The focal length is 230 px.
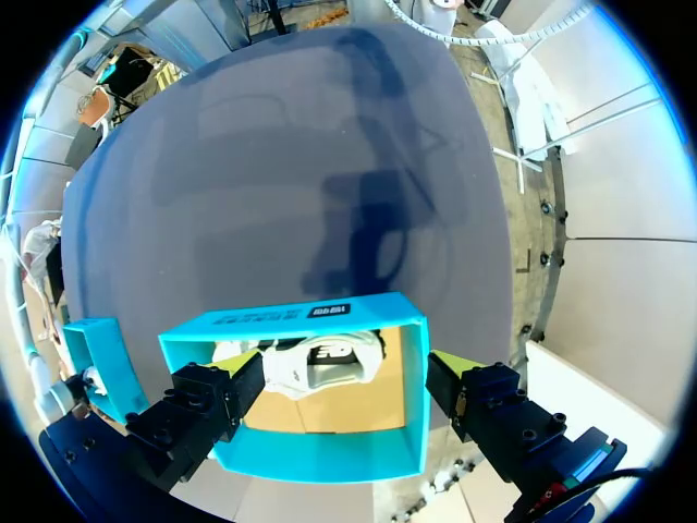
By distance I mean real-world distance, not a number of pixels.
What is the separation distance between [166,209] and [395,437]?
67.4 cm

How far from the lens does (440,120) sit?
34.6 cm

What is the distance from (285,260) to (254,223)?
0.087m

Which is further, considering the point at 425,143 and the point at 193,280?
the point at 193,280

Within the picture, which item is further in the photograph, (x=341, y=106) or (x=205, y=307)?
(x=205, y=307)

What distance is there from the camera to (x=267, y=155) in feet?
1.187

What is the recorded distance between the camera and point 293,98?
35.1cm

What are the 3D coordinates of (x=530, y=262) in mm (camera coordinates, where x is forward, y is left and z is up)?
(1094, -1139, 28)

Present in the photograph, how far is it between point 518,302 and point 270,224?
1.422 m

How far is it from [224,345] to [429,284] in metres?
0.352

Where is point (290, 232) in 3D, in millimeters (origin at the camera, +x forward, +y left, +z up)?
(371, 94, 56)

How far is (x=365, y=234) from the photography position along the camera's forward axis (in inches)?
14.45

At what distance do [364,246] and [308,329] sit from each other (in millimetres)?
174

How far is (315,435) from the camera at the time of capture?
38.8cm

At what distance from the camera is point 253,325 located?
27.7cm

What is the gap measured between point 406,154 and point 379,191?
86 mm

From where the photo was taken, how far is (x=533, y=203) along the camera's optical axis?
1.065m

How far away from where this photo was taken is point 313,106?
1.154ft

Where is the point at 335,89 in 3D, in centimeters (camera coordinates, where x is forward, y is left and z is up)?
(34.7, 2.1, 33.9)

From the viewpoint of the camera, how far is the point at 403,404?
382mm

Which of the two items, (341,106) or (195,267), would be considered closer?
(341,106)
